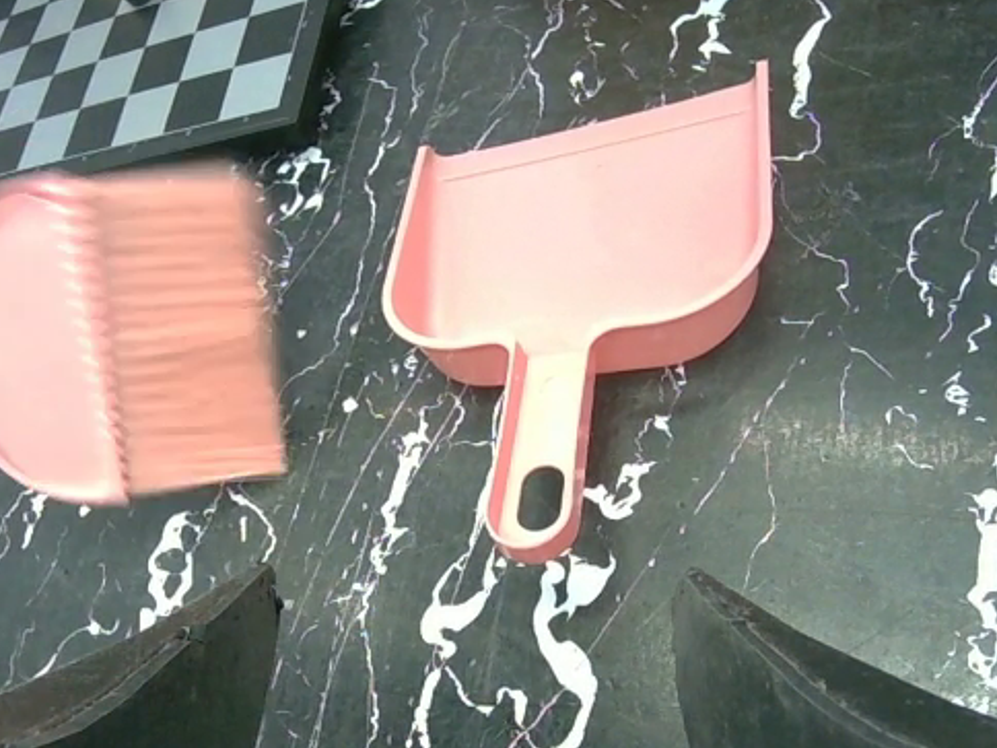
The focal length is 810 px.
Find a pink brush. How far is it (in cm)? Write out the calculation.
Pixel: (104, 341)
Edge pixels: (27, 177), (59, 497)
Apparent span = √((59 − 27)² + (497 − 177)²) = 322 px
Real span ≈ 11.8 cm
Depth = focal length × real span / apparent span = 810 × 11.8 / 322 = 29.7 cm
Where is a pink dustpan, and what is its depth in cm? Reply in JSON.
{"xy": [567, 258], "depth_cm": 31.1}
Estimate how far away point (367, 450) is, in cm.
31.4
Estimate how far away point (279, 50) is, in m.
0.401
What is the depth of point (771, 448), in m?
0.256
